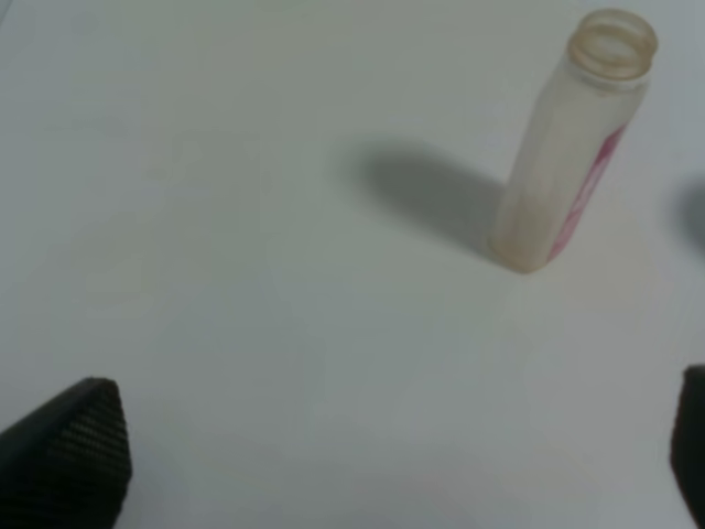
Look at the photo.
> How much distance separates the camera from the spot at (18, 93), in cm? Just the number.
48.3
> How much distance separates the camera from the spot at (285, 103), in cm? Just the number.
49.1
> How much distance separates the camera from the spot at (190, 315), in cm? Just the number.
37.8
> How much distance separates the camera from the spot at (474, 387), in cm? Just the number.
36.2
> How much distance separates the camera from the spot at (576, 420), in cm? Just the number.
35.4
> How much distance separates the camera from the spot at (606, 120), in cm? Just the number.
31.0
